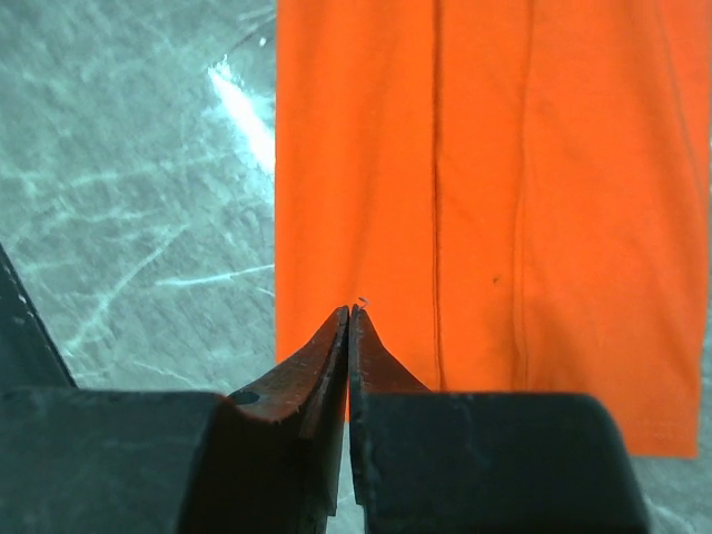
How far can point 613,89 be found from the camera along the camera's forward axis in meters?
0.225

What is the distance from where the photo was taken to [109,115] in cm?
30.1

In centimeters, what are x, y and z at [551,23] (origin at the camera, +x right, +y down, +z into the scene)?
(9.8, -12.7, 22.8)

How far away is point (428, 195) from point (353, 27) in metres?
0.108

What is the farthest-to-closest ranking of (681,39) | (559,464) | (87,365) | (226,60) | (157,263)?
(87,365) > (157,263) > (226,60) > (681,39) > (559,464)

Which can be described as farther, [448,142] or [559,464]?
[448,142]

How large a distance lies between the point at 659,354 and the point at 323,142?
0.223 m

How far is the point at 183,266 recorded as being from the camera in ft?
0.971

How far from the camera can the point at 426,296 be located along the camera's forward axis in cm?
25.7

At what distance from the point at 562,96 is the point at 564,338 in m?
0.131

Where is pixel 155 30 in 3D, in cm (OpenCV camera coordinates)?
(-13.9, -15.6, 28.8)

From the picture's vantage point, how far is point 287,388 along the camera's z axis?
0.081 meters

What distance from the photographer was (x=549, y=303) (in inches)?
9.58

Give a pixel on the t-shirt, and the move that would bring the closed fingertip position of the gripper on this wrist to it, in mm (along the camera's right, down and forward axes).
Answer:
[490,167], offset (75, -73, 95)

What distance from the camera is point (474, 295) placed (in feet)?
0.825

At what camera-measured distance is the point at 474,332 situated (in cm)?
25.3

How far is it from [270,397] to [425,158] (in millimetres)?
202

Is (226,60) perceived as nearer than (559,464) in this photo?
No
